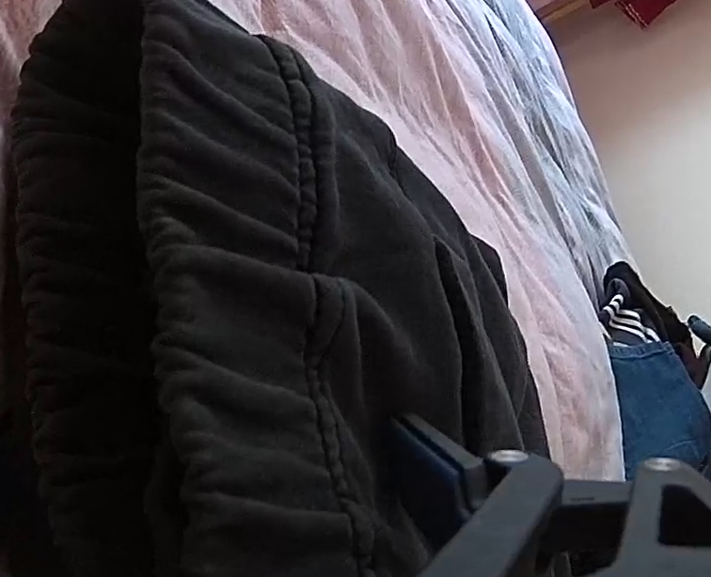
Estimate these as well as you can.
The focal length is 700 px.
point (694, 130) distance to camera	81 inches
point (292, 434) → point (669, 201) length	87 inches
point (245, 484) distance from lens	4 inches
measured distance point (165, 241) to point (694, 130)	91 inches
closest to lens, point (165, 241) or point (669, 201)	point (165, 241)
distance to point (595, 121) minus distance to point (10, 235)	84 inches
